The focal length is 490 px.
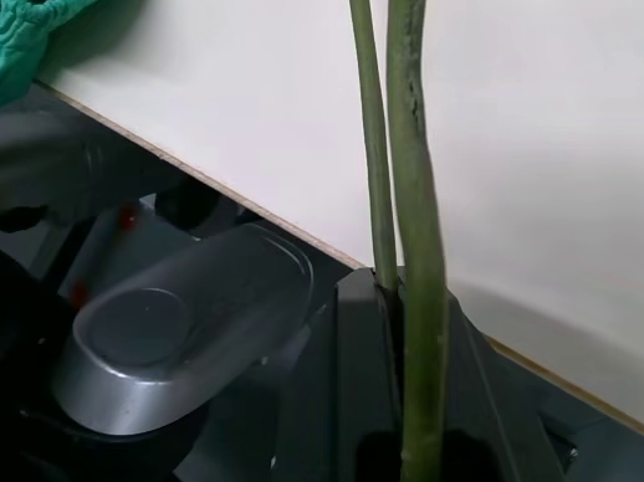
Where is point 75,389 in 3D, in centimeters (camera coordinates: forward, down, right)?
(27.5, 8.3, -13.8)

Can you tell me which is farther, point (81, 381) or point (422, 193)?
point (81, 381)

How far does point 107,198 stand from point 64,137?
6.8 cm

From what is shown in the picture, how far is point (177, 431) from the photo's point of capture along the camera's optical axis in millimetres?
306

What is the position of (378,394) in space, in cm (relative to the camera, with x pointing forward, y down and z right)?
(6.1, 1.9, 0.7)

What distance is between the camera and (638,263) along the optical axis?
115 mm

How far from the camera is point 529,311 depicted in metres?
0.13

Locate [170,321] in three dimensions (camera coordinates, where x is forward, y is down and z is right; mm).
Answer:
(294, 48, -90)

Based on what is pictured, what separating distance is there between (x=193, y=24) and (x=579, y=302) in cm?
15.5

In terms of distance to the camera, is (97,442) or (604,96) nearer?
(604,96)

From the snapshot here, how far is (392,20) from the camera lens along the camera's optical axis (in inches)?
2.44

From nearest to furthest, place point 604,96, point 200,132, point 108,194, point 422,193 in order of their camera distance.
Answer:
point 422,193, point 604,96, point 200,132, point 108,194

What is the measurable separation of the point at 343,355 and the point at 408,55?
4.1 centimetres

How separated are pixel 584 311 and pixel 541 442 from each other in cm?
7.4

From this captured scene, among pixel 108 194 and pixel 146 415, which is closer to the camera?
pixel 146 415

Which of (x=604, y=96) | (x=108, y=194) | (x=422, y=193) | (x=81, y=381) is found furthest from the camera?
(x=108, y=194)

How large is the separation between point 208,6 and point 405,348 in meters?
0.15

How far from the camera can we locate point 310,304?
1.251 feet

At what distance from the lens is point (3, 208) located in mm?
360

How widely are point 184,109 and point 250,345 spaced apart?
18.8 cm

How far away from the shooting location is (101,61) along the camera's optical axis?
0.19 meters

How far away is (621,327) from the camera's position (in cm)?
11.7

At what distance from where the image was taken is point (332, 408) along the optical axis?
6.1 cm
